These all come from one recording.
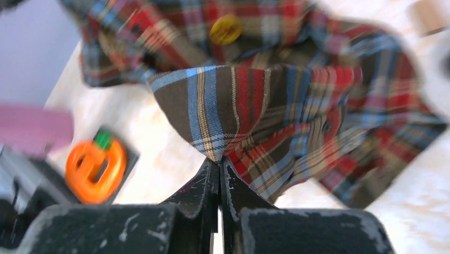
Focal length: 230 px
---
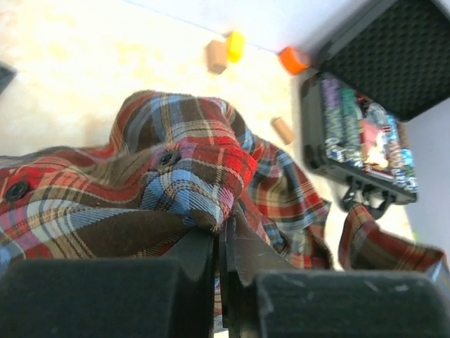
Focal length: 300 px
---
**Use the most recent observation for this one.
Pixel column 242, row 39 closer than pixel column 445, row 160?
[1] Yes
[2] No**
[1] Yes

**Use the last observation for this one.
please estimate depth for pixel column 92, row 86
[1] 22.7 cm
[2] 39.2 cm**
[2] 39.2 cm

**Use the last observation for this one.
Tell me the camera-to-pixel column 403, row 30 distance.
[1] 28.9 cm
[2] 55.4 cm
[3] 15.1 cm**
[2] 55.4 cm

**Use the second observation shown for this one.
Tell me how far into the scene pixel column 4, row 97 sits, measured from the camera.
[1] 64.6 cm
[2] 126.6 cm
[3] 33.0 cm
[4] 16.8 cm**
[3] 33.0 cm

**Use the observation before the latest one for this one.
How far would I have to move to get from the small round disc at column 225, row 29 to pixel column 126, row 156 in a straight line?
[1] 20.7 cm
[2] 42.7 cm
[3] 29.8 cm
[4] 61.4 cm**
[3] 29.8 cm

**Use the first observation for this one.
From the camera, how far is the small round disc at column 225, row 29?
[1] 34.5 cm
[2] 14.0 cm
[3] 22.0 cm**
[1] 34.5 cm

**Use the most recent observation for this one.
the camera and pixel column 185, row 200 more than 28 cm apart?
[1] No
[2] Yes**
[1] No

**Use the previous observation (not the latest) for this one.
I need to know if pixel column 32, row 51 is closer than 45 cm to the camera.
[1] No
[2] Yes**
[1] No

